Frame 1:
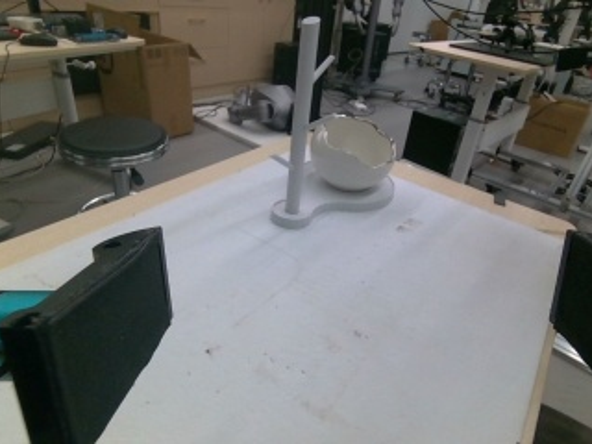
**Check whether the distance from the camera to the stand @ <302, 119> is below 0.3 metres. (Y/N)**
N

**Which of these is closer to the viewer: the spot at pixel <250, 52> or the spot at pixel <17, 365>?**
Between the spot at pixel <250, 52> and the spot at pixel <17, 365>, the one more in the foreground is the spot at pixel <17, 365>.

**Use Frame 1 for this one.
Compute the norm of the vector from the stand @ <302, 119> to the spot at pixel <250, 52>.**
The spot at pixel <250, 52> lies at a distance from the stand @ <302, 119> of about 3.18 metres.

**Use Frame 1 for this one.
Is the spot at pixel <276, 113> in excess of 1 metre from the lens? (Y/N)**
Y

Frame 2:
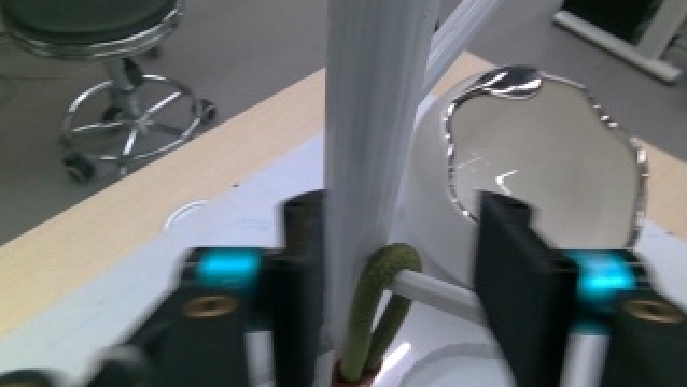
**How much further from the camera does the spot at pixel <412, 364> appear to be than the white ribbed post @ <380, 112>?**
Depth-wise, the spot at pixel <412, 364> exceeds the white ribbed post @ <380, 112> by 0.15 metres.

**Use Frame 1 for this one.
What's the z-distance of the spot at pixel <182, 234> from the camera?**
The spot at pixel <182, 234> has a depth from the camera of 0.53 metres.

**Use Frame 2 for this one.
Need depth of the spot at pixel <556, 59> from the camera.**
As far as I can tell, the spot at pixel <556, 59> is 1.68 metres from the camera.

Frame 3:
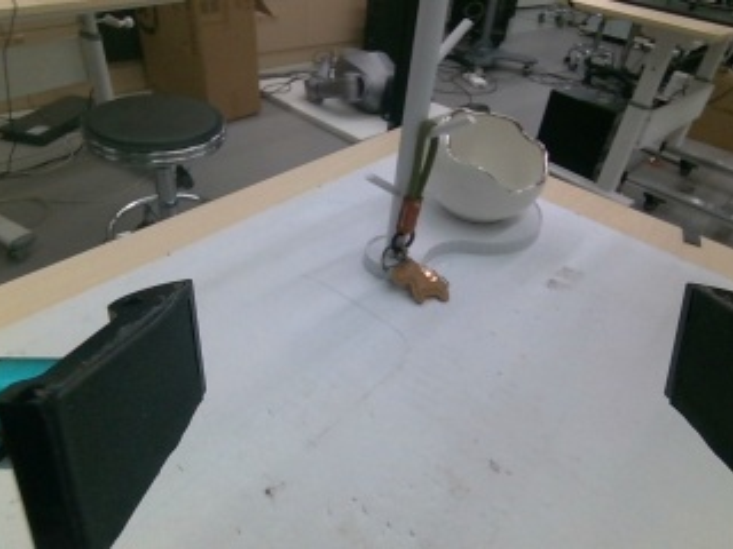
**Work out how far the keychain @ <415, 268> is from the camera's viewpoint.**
Relative to the camera, the keychain @ <415, 268> sits at a depth of 0.46 metres.

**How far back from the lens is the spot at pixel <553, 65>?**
The spot at pixel <553, 65> sits 3.70 metres from the camera.

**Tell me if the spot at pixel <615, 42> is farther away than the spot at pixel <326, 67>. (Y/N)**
Y

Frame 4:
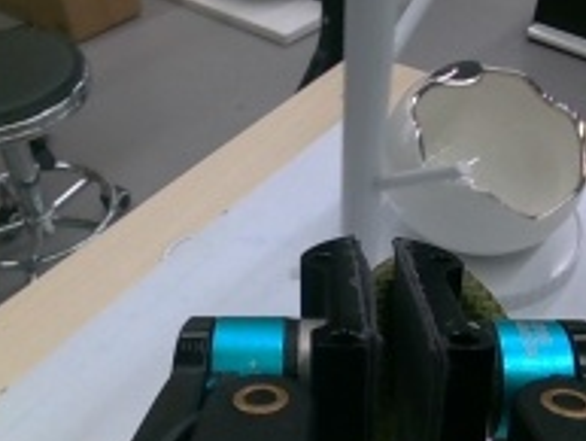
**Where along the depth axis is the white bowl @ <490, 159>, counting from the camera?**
Along the camera's viewing axis, the white bowl @ <490, 159> is 0.47 metres out.

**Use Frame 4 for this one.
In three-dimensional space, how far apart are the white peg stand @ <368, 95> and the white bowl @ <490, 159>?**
Going straight from the white peg stand @ <368, 95> to the white bowl @ <490, 159> covers 0.22 metres.

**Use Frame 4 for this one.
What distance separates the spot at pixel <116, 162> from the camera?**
The picture puts the spot at pixel <116, 162> at a depth of 1.70 metres.

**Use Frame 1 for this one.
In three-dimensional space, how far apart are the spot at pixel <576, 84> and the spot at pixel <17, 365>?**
A string stretched from the spot at pixel <576, 84> to the spot at pixel <17, 365> would measure 4.45 metres.

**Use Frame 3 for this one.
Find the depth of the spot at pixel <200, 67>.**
From where the picture was taken, the spot at pixel <200, 67> is about 2.17 metres away.

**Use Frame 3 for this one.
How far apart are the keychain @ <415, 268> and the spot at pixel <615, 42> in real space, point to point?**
Measured point to point, the keychain @ <415, 268> and the spot at pixel <615, 42> are 4.52 metres apart.

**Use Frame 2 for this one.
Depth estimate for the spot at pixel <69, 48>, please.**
The distance between the lens and the spot at pixel <69, 48> is 0.84 metres.

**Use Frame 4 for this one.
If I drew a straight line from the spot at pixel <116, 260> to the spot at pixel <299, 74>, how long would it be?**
The distance of the spot at pixel <116, 260> from the spot at pixel <299, 74> is about 1.58 metres.

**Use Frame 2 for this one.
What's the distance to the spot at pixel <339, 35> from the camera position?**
As far as I can tell, the spot at pixel <339, 35> is 0.09 metres from the camera.

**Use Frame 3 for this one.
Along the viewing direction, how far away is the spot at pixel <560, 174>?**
The spot at pixel <560, 174> lies at roughly 2.12 metres from the camera.

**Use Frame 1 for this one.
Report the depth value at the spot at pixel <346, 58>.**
The camera is separated from the spot at pixel <346, 58> by 3.87 metres.

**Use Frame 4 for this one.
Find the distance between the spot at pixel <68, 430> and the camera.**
The picture puts the spot at pixel <68, 430> at a depth of 0.37 metres.

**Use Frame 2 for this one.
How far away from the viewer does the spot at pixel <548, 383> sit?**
The camera is separated from the spot at pixel <548, 383> by 0.08 metres.

